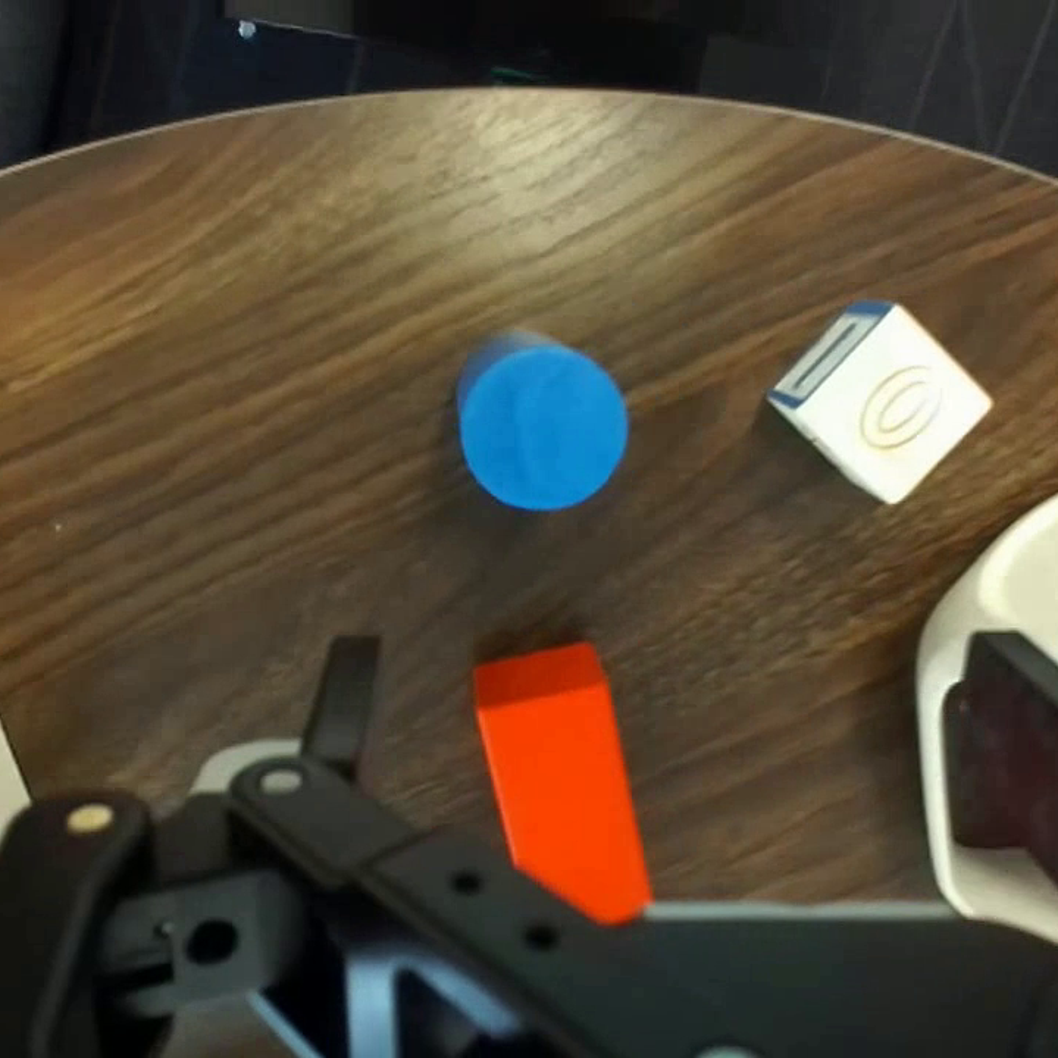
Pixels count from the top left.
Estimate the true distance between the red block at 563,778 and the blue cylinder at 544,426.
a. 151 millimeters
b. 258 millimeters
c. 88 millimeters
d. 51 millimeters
c.
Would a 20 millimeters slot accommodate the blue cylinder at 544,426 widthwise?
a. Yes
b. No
b.
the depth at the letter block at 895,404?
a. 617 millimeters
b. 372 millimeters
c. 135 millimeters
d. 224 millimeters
d.
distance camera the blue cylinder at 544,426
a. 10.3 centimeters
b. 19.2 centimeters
b.
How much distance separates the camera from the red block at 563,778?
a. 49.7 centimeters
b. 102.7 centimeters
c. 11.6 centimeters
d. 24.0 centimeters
d.
